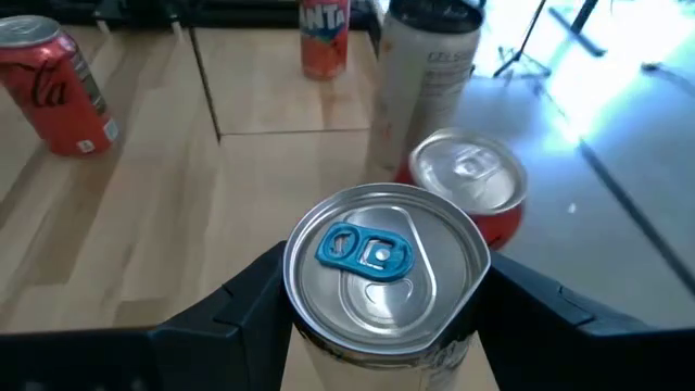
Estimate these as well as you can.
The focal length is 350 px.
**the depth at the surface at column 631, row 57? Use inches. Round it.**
102 inches

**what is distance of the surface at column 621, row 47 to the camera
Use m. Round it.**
2.69 meters

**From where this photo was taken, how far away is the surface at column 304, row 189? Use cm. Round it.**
31 centimeters

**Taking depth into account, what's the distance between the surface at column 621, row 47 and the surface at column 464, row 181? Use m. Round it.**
3.43 meters

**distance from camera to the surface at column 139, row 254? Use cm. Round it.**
31 centimeters

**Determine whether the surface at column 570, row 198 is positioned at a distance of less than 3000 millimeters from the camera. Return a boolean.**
true

